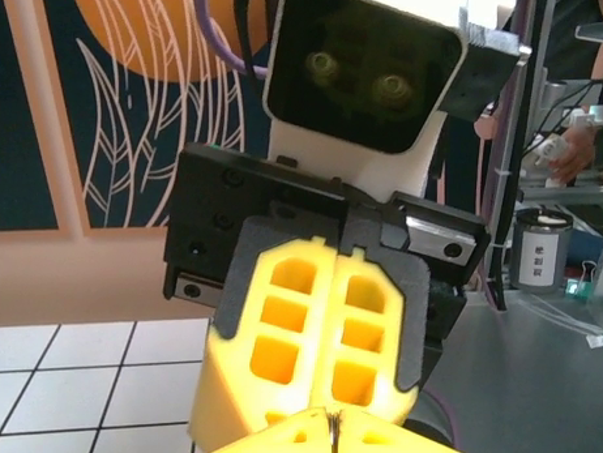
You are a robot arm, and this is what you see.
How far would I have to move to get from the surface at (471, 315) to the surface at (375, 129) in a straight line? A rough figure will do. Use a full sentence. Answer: Measured in 3D, the distance from the surface at (471, 315) to the surface at (375, 129) is 25 in.
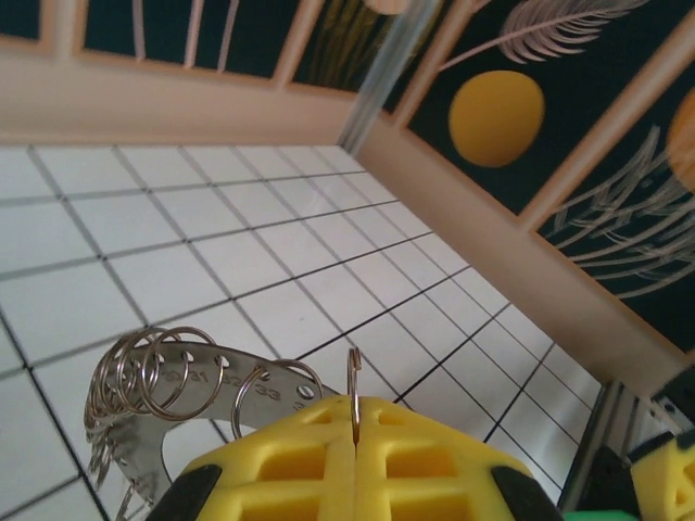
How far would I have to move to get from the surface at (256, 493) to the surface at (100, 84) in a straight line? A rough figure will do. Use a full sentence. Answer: Measured in 3D, the distance from the surface at (256, 493) to the surface at (100, 84) is 25 in.
